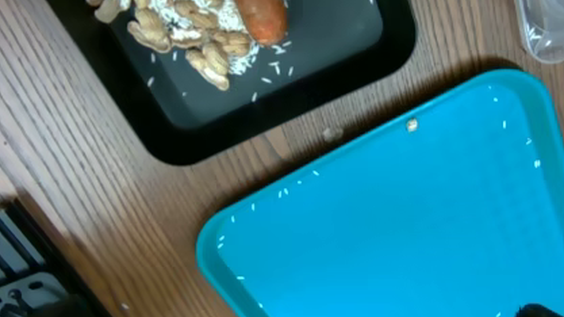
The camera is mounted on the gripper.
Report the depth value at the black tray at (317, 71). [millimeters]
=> Maybe 308 mm.
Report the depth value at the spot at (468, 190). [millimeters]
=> Maybe 360 mm.
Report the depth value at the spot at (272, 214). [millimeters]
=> Maybe 356 mm.
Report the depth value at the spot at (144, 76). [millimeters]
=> Maybe 301 mm.
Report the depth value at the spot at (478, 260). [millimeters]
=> Maybe 394 mm.
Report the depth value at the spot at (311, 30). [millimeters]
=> Maybe 296 mm.
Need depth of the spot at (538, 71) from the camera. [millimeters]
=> Roughly 322 mm.
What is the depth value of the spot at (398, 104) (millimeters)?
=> Somewhere near 325 mm.
